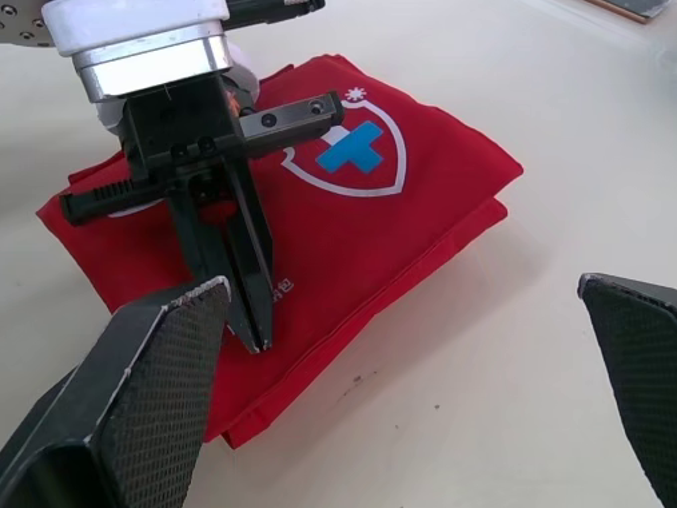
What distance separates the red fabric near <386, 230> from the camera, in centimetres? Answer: approximately 23.7 cm
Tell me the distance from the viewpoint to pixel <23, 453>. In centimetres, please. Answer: approximately 5.6 cm
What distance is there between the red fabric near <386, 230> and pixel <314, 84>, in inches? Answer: approximately 4.3 in
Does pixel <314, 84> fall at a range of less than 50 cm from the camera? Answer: yes
